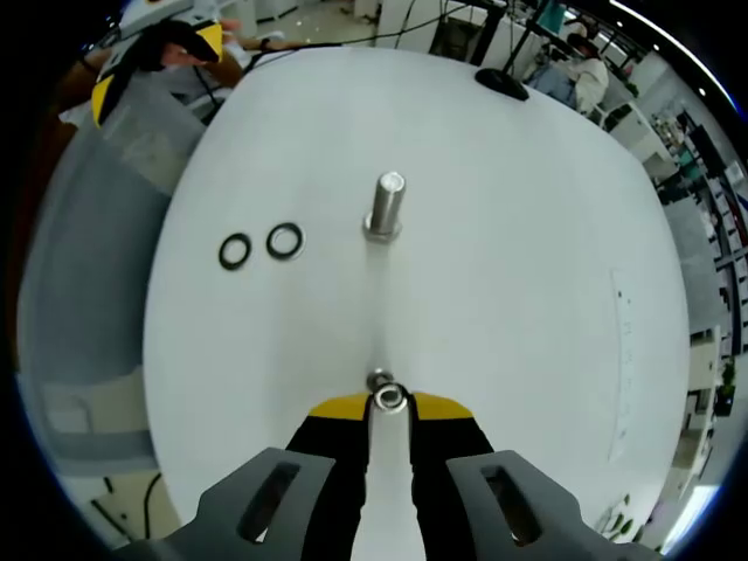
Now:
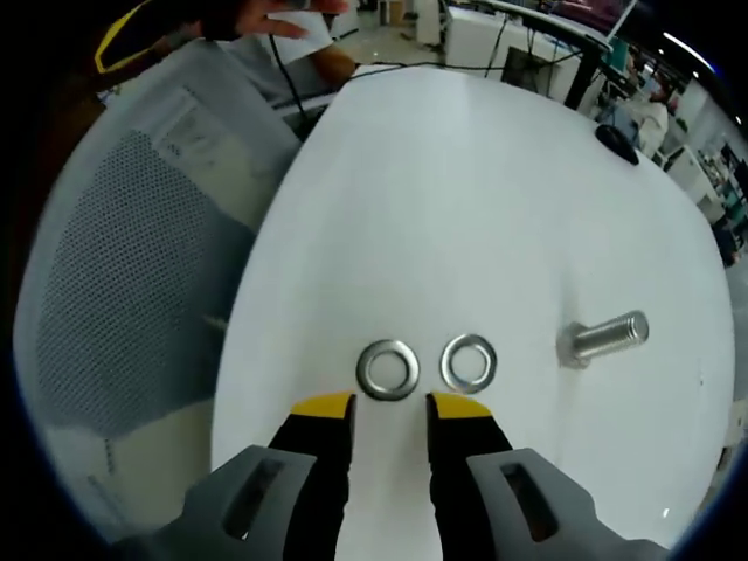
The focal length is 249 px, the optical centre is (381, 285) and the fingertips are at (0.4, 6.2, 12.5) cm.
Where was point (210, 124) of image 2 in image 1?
[145, 125]
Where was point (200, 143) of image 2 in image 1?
[139, 141]
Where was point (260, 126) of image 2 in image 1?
[176, 121]
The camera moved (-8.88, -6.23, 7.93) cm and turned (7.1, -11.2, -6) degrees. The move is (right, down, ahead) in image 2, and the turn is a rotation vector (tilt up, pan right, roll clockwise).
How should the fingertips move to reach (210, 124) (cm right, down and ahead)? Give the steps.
Match in image 1: (145, 125)
Lens distortion: too large to triangulate
Depth by eye ≈ 13.8 cm
Right of the camera ≈ -14.4 cm
Down from the camera ≈ -13.5 cm
Offset = (right, down, depth) − fingertips = (-14.4, -13.5, 13.8) − (0.4, 6.2, 12.5) = (-14.8, -19.7, 1.3) cm
Is that point where the fingertips would close? no
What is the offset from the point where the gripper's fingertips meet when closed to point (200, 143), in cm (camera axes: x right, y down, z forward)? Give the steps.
Match in image 1: (139, 141)
Lens distortion: too large to triangulate
Depth by eye ≈ 13.6 cm
Right of the camera ≈ -14.7 cm
Down from the camera ≈ -11.5 cm
Offset = (right, down, depth) − fingertips = (-14.7, -11.5, 13.6) − (0.4, 6.2, 12.5) = (-15.1, -17.7, 1.1) cm
Is that point where the fingertips would close? no
